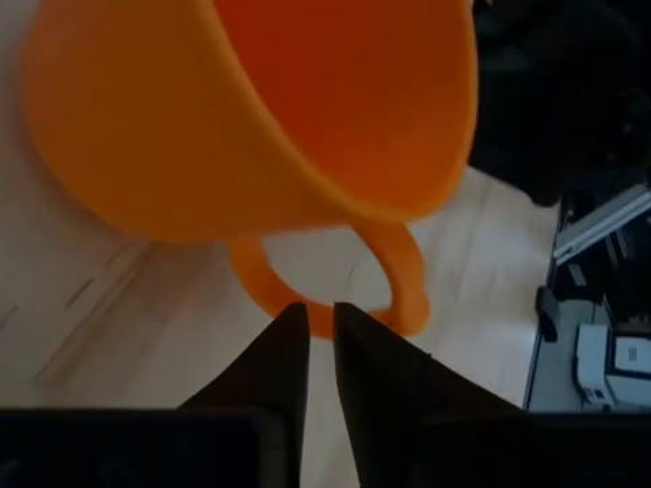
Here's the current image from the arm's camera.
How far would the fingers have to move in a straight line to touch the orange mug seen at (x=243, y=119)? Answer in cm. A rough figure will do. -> 6 cm
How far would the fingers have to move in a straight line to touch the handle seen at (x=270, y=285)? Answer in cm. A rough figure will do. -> 4 cm
